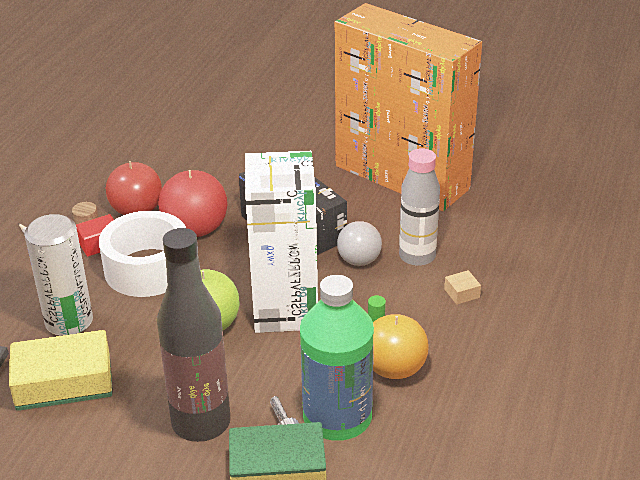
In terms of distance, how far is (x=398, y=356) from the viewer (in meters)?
1.11

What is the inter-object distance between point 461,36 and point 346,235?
0.899 ft

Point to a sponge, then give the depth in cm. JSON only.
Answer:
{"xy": [277, 452], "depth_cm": 103.0}

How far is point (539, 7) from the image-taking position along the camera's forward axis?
6.024ft

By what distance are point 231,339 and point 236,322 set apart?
0.092 feet

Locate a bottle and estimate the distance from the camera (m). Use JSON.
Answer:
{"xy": [192, 344], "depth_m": 1.008}

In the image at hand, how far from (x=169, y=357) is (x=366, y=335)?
0.18 metres

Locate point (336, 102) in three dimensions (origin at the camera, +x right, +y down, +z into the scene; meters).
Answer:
(0.021, -0.176, 1.408)

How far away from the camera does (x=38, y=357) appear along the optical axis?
1130 mm

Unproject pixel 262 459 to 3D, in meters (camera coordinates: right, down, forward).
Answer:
(-0.054, 0.204, 1.024)

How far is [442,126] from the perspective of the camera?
131.4 cm

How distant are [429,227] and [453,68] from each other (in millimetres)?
184

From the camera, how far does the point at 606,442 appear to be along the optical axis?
1079mm

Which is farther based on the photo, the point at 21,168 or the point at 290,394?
the point at 21,168

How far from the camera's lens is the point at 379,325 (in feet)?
3.71

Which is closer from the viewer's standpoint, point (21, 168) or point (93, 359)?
point (93, 359)

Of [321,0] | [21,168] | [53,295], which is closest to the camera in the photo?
[53,295]

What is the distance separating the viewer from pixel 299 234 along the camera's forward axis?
3.713ft

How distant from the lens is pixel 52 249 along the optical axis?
3.719 ft
